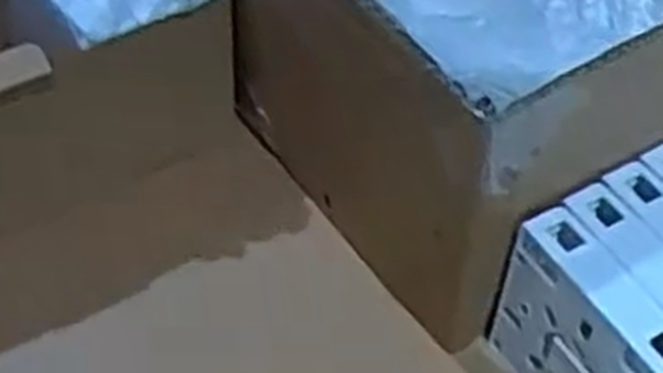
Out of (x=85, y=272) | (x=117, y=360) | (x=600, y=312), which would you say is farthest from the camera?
(x=85, y=272)

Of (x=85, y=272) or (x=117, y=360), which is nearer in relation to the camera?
(x=117, y=360)

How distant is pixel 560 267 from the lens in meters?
0.42

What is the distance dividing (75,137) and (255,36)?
8.9cm

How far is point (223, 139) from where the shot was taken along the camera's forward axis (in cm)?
53.0

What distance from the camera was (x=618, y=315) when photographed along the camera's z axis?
405 millimetres

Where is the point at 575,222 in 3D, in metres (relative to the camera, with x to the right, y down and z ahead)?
(0.095, 0.014, 0.436)

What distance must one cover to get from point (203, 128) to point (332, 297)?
9.8 cm

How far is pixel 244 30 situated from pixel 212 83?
0.03m

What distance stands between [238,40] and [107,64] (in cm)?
7.1

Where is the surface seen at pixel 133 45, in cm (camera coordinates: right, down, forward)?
(-8.1, -5.8, 47.5)

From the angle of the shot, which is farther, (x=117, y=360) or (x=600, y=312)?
(x=117, y=360)

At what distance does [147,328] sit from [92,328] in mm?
22

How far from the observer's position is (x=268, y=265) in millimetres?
508

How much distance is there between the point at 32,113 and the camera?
1.559 ft

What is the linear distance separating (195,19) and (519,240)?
16.4 cm

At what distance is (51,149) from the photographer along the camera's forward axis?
49.6 cm

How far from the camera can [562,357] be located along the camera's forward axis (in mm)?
446

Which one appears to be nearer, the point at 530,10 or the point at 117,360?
the point at 117,360

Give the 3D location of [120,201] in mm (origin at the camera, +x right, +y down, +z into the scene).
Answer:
(-96, 7, 532)

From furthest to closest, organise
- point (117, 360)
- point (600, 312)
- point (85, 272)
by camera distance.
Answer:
point (85, 272)
point (117, 360)
point (600, 312)

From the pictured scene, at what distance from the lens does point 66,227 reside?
0.53 m

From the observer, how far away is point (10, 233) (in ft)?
1.70
